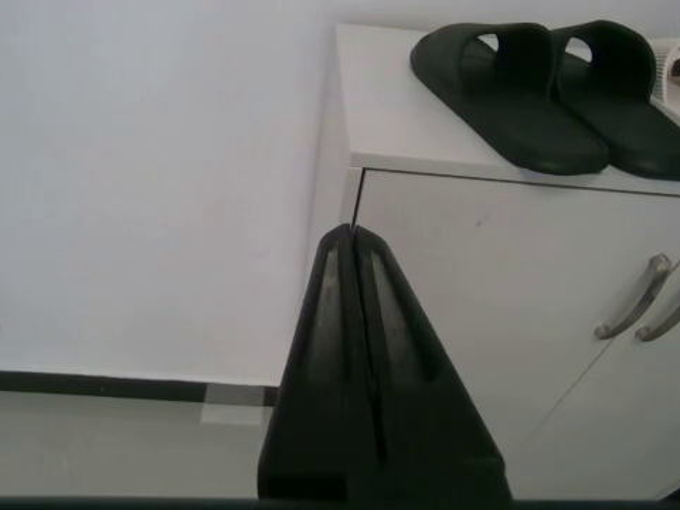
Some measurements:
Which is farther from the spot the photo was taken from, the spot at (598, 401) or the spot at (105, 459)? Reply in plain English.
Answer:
Farther: the spot at (105, 459)
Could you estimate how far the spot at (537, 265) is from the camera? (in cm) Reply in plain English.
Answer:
Depth: 31.2 cm.
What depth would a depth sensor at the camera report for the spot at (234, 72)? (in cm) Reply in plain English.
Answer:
Estimated at 47.3 cm.
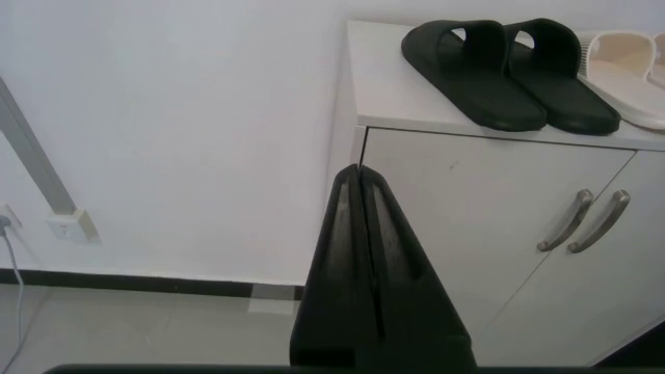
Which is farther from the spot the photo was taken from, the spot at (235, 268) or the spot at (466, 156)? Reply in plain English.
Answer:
Farther: the spot at (235, 268)
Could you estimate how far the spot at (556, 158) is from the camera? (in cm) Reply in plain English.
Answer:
Depth: 27.7 cm.
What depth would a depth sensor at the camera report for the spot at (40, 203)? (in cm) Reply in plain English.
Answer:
Estimated at 64.6 cm.
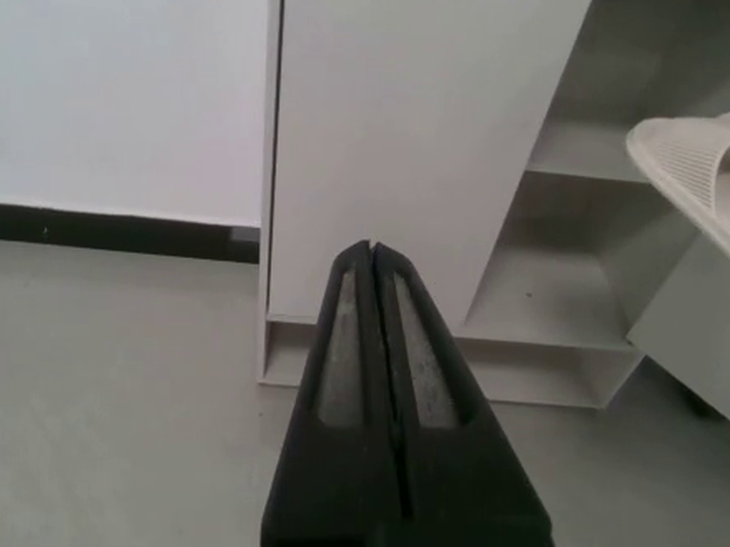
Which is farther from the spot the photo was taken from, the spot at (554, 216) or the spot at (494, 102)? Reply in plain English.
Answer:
Farther: the spot at (554, 216)
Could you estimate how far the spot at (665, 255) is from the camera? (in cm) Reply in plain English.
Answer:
Depth: 60.6 cm.
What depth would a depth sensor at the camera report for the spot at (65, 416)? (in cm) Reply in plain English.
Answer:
Estimated at 59.4 cm.
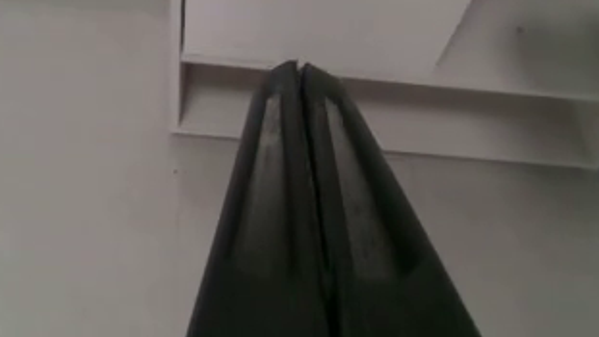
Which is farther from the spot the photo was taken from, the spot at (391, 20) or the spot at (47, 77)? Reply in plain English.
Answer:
Farther: the spot at (47, 77)
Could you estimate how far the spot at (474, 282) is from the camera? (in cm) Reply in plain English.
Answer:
Depth: 62.9 cm.
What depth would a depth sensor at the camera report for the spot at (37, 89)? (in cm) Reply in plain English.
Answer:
Estimated at 62.8 cm.
